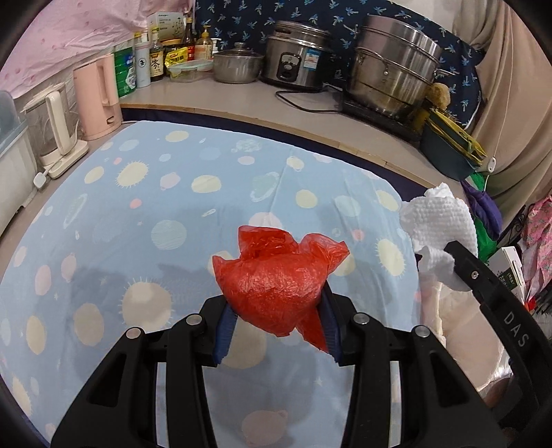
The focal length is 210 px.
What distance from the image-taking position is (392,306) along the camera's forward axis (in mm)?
235

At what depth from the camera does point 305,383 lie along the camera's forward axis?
165mm

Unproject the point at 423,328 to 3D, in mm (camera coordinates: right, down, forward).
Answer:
(57, 41, 61)

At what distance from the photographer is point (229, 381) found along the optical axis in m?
0.155

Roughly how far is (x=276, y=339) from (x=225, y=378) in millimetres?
66

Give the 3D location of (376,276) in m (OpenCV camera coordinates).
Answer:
(0.135, 0.072, 0.258)

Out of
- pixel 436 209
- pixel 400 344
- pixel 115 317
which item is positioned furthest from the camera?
pixel 115 317

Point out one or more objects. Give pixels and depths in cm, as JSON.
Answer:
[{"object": "blue spotted tablecloth", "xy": [214, 214], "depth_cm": 27.6}, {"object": "bottle", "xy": [157, 64], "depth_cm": 55.7}]

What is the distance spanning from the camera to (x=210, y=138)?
396 mm

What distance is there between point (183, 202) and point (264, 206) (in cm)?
11.7

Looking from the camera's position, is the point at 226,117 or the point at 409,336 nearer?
the point at 409,336

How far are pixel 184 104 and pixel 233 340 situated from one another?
1.778 ft

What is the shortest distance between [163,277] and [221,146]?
273 mm

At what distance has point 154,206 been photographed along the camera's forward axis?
26.5 cm

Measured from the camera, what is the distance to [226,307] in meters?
0.088

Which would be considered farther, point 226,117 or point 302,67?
point 302,67

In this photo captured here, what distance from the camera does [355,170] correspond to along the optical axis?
0.410 metres

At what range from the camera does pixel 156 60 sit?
539 mm
